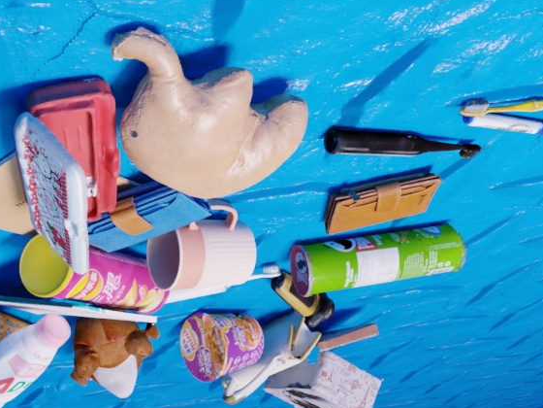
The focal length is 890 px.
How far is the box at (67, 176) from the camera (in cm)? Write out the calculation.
Opposite edges: (61, 82), (77, 273)
Actual span parallel to the image plane ≈ 17.3 cm
Span in the image = √((77 - 61)² + (273 - 82)²) = 192 px
Distance = focal length · actual span / span in the image = 890 · 17.3 / 192 = 80.2 cm
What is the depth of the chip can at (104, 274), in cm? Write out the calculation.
Opposite edges: (19, 260), (169, 294)
Actual span parallel to the image plane ≈ 18.1 cm
Span in the image = √((169 - 19)² + (294 - 260)²) = 154 px
Distance = focal length · actual span / span in the image = 890 · 18.1 / 154 = 104.6 cm
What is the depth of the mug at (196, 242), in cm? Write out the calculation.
Opposite edges: (146, 245), (256, 245)
Actual span parallel to the image plane ≈ 12.8 cm
Span in the image = 256 - 146 = 110 px
Distance = focal length · actual span / span in the image = 890 · 12.8 / 110 = 103.6 cm
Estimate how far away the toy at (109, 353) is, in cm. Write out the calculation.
Opposite edges: (73, 336), (158, 336)
Actual span parallel to the image plane ≈ 12.7 cm
Span in the image = 158 - 73 = 85 px
Distance = focal length · actual span / span in the image = 890 · 12.7 / 85 = 133.0 cm
